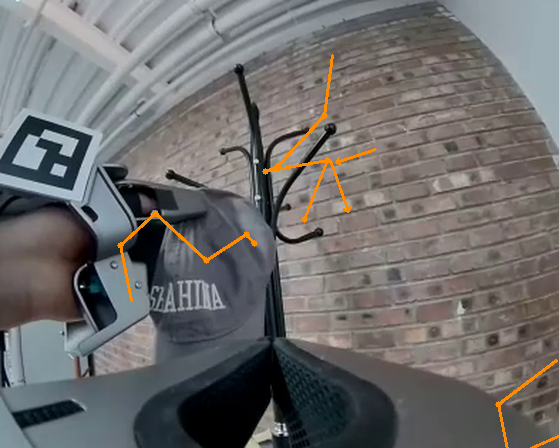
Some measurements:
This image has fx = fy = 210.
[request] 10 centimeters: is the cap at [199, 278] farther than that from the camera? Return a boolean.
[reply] true
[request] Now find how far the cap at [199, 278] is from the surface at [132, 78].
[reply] The distance from the surface at [132, 78] to the cap at [199, 278] is 164.5 centimeters.
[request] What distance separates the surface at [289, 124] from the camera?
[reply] The distance from the camera to the surface at [289, 124] comes out to 85.9 centimeters.
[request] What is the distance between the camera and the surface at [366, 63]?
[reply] The distance from the camera to the surface at [366, 63] comes out to 78.8 centimeters.
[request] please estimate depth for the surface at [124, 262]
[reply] The range from the camera to the surface at [124, 262] is 12.7 centimeters.
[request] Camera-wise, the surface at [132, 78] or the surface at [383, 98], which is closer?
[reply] The nearer to the camera, of the surface at [132, 78] and the surface at [383, 98], is the surface at [383, 98].
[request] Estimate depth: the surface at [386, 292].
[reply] The range from the camera to the surface at [386, 292] is 56.8 centimeters.
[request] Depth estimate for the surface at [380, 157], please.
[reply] The z-distance from the camera to the surface at [380, 157] is 66.9 centimeters.
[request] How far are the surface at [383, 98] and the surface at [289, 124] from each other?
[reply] The distance from the surface at [383, 98] to the surface at [289, 124] is 38.6 centimeters.
